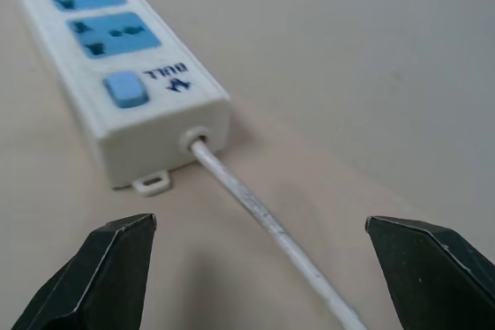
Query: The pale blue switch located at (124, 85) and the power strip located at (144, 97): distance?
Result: 0.009 m.
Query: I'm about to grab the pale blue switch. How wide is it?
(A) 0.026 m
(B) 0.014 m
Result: B
